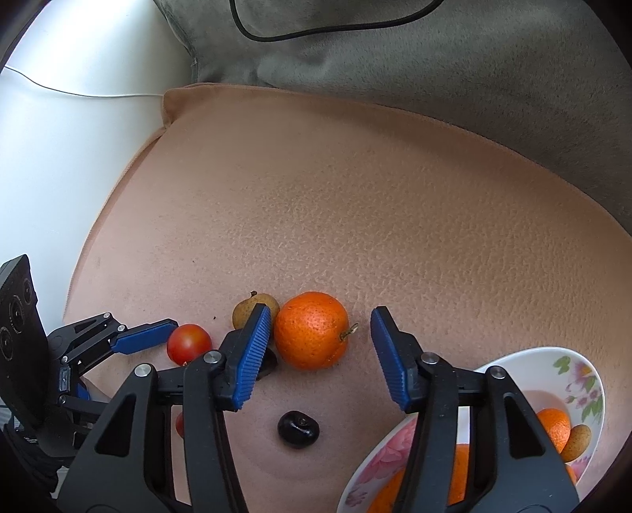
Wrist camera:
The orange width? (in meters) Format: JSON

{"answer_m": 0.040}

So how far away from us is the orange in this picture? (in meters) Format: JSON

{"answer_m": 0.107}

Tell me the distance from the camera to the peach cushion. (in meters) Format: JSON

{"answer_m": 0.162}

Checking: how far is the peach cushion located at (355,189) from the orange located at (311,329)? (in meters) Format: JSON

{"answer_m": 0.099}

